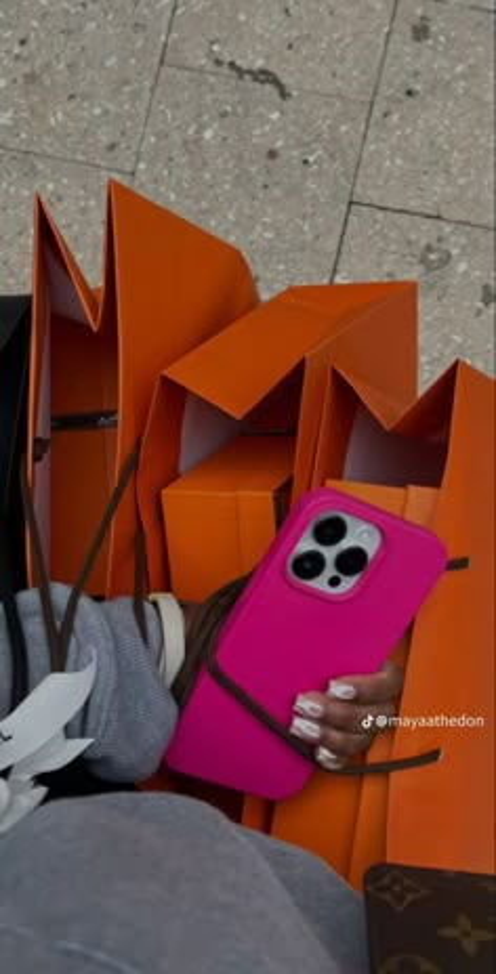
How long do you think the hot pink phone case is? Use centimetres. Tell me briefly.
Around 16.6 centimetres, longest side.
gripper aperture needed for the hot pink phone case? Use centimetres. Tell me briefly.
7.5 centimetres wide.
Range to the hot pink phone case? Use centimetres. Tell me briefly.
86.4 centimetres.
